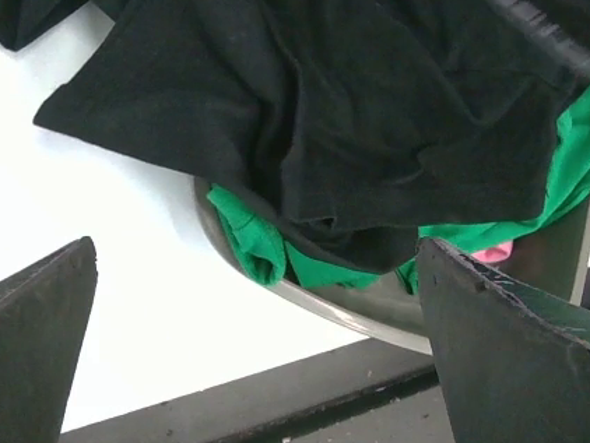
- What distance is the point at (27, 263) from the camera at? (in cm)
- Its depth is about 27.5 cm.
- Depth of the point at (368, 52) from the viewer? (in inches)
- Approximately 10.4 in.
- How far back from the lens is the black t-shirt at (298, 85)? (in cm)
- Looks like 24.5 cm.
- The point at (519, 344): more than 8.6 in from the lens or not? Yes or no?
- no
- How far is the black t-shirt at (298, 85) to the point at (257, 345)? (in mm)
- Close to 158 mm.
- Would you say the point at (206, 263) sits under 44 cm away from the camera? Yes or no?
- yes
